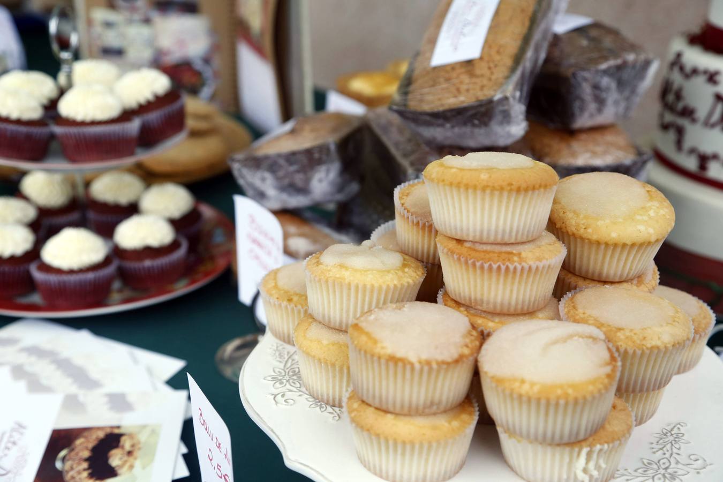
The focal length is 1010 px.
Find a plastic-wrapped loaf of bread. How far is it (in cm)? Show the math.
Pixel: (303, 162)
Edge pixels: (239, 182), (361, 143)
Size in pixels = sqrt((361 - 239)^2 + (182 - 143)^2) = 128 px
Physical size: about 10.4 cm
Distance from the camera = focal length * physical size / size in pixels = 1010 * 10.4 / 128 = 82.1 cm
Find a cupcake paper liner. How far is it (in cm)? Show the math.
Pixel: (489, 213)
Edge pixels: (432, 210), (548, 216)
Size in pixels = sqrt((548 - 432)^2 + (216 - 210)^2) = 116 px
Physical size: about 6.2 cm
Distance from the camera = focal length * physical size / size in pixels = 1010 * 6.2 / 116 = 54.0 cm
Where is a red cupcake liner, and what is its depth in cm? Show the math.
Pixel: (98, 141)
Edge pixels: (60, 143), (137, 138)
Size in pixels = sqrt((137 - 60)^2 + (143 - 138)^2) = 77 px
Physical size: about 6.5 cm
Distance from the camera = focal length * physical size / size in pixels = 1010 * 6.5 / 77 = 85.3 cm
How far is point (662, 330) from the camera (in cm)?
52.8
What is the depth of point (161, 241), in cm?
85.0
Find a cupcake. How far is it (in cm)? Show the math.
Pixel: (634, 334)
Edge pixels: (582, 289), (675, 371)
Size in pixels = sqrt((675 - 582)^2 + (371 - 289)^2) = 124 px
Physical size: about 6.5 cm
Distance from the camera = focal length * physical size / size in pixels = 1010 * 6.5 / 124 = 52.9 cm
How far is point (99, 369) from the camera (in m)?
0.756
